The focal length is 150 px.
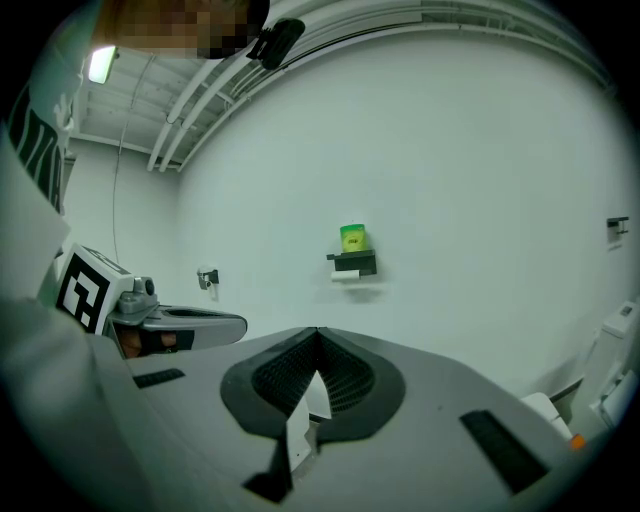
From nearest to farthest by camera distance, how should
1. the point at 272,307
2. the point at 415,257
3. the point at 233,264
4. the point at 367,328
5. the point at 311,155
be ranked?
1. the point at 415,257
2. the point at 367,328
3. the point at 311,155
4. the point at 272,307
5. the point at 233,264

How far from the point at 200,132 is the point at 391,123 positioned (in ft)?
6.567

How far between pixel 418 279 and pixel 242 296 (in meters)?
0.991

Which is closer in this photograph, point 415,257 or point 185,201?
point 415,257

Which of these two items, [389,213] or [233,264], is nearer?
[389,213]

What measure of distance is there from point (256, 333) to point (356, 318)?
26.91 inches

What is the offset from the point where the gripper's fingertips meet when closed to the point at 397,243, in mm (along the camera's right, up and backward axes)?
(313, 87, -416)

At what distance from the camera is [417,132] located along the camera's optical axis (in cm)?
45.1

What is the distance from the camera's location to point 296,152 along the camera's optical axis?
2.313 ft

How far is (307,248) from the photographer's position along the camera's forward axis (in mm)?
694

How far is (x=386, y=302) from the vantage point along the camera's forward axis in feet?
1.782

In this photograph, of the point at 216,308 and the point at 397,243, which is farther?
the point at 216,308

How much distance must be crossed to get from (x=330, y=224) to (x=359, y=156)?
0.324 meters

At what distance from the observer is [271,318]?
818 millimetres

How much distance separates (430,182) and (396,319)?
543 millimetres

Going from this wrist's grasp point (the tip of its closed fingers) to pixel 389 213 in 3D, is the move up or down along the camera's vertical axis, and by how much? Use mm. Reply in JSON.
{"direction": "up", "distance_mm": 203}

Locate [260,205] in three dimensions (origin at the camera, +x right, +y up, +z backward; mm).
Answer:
(-319, 274, -823)

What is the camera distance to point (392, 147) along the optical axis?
50.5 centimetres

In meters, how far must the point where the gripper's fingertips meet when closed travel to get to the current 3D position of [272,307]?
0.787

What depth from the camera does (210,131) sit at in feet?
3.789

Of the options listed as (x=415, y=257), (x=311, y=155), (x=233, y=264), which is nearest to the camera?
(x=415, y=257)

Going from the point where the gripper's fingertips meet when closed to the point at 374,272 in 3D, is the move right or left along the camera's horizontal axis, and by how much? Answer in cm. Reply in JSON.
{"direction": "right", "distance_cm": 23.7}

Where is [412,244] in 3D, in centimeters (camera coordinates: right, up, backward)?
(35.5, 3.0, -49.7)

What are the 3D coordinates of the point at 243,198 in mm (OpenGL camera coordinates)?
(-468, 352, -894)

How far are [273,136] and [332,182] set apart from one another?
547mm

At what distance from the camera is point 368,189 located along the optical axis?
0.562 m

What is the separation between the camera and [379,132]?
0.521 metres
